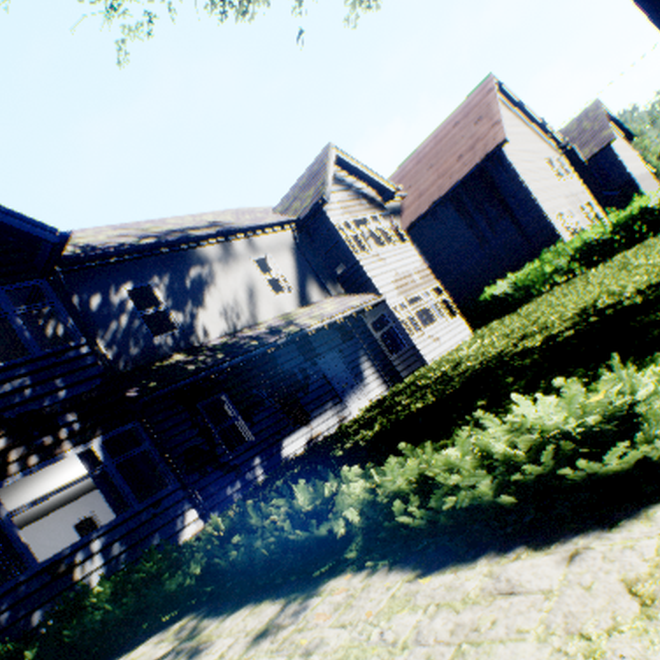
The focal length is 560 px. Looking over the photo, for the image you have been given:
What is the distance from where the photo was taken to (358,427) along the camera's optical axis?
12.3m

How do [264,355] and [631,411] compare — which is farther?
[264,355]

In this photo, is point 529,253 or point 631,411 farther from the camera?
point 529,253

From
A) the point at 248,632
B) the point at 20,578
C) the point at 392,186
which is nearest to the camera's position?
the point at 248,632

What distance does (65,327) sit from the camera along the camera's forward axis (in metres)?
11.3

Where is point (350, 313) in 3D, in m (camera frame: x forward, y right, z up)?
(17.52, 0.56, 0.38)

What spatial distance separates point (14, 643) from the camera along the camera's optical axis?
23.4ft

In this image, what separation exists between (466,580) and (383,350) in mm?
17081

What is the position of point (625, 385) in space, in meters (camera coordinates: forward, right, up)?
(3.59, 1.81, -0.37)

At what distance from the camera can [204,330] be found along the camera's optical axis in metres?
15.2

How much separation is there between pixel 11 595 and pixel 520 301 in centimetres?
2338

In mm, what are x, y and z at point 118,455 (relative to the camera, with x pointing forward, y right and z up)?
(10803, -4285, -2555)

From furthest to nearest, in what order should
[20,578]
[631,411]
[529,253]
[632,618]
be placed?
[529,253] → [20,578] → [631,411] → [632,618]

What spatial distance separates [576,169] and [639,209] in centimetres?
3279

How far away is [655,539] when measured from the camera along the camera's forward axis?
272 cm

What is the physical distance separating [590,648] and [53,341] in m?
12.3

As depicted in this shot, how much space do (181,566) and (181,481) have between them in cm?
656

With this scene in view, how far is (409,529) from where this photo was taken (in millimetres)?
4268

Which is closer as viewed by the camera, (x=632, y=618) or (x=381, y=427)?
(x=632, y=618)

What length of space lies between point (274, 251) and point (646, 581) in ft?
57.3

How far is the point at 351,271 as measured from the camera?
2029 centimetres

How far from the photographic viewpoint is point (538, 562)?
305 cm

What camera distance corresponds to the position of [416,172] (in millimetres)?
35298
